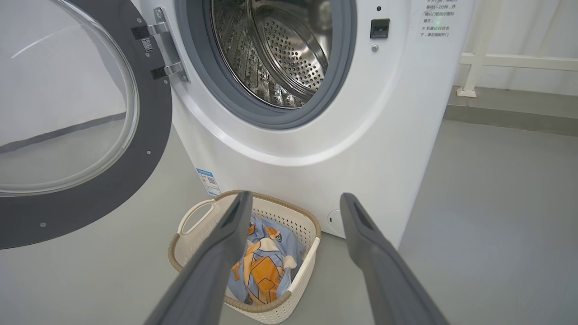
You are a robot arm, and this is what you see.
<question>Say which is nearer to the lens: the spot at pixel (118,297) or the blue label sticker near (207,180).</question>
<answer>the spot at pixel (118,297)</answer>
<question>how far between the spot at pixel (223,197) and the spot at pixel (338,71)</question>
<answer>roughly 38.1cm</answer>
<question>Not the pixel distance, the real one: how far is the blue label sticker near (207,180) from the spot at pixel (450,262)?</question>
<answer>roughly 64.5cm</answer>
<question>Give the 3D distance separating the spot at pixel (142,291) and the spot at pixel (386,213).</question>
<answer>roughly 56.7cm</answer>
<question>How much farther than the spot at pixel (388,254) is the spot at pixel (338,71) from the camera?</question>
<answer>roughly 24.4cm</answer>
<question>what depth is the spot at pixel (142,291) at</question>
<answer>roughly 50.5cm</answer>
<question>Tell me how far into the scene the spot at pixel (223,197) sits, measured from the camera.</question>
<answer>roughly 53.6cm</answer>
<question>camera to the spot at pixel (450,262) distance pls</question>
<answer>roughly 47.0cm</answer>
